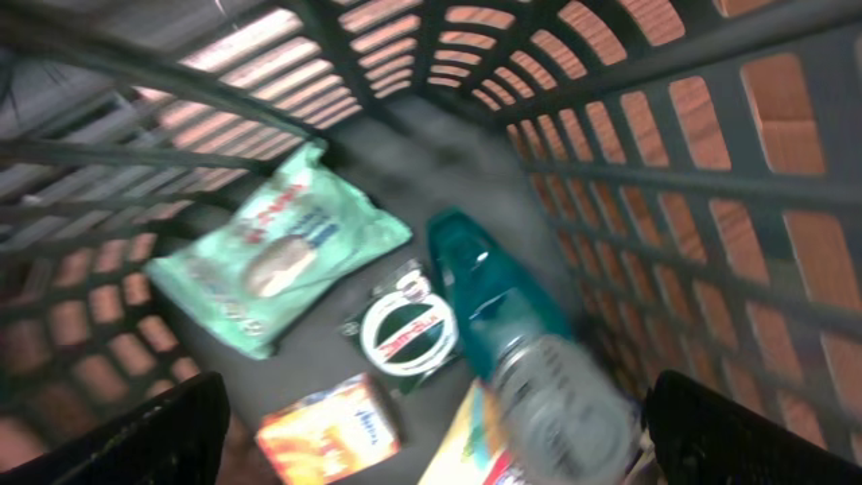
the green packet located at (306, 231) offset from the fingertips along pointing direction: 0.15 meters
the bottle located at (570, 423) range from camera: 0.11 meters
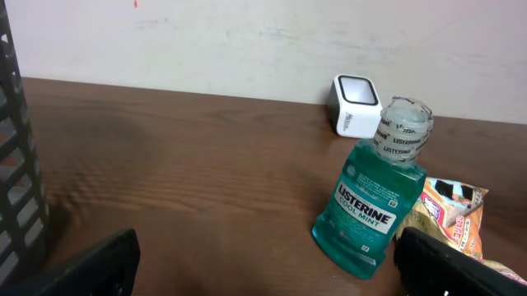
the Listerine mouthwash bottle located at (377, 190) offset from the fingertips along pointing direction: 0.11 meters
